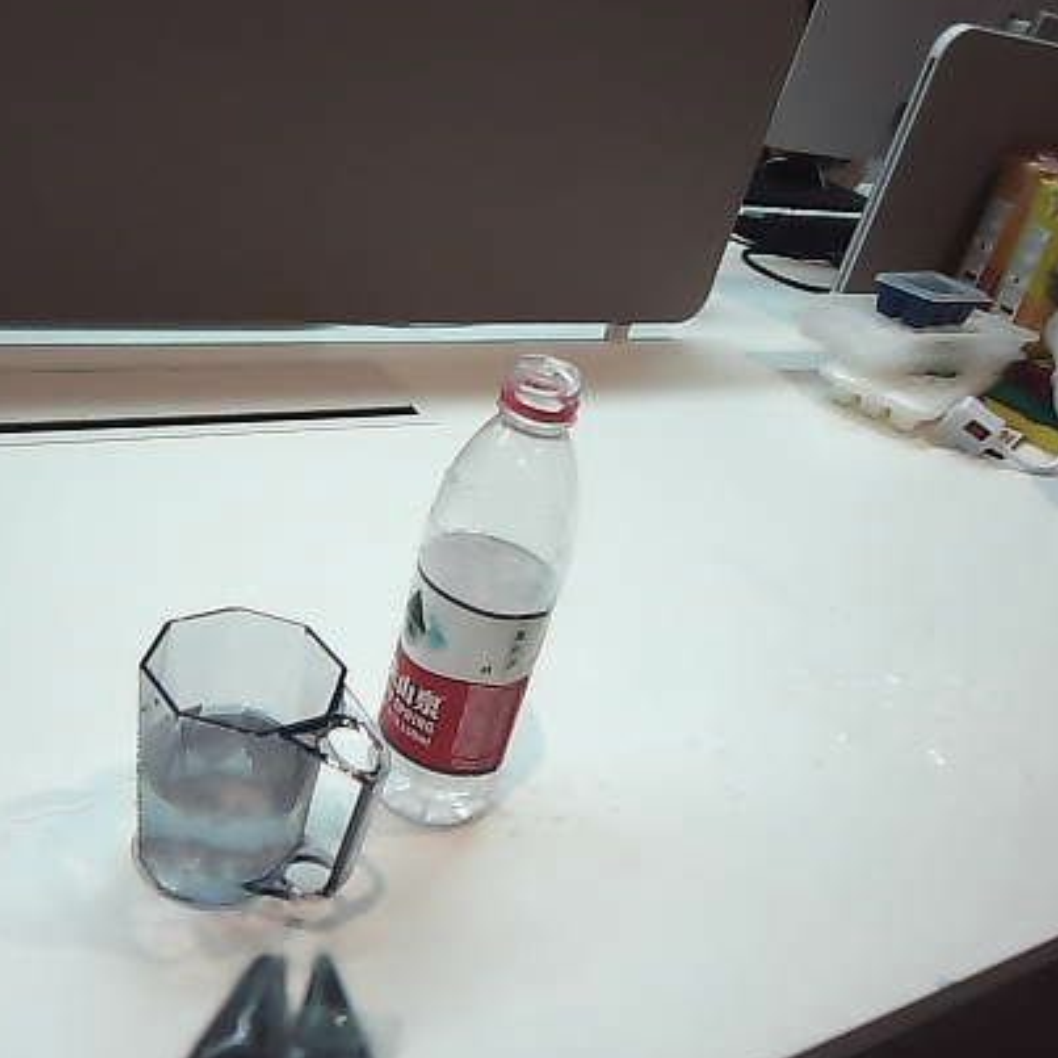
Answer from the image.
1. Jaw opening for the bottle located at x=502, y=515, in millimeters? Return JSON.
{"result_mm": 61}
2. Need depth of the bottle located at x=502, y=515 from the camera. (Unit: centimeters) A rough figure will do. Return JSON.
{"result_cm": 49}
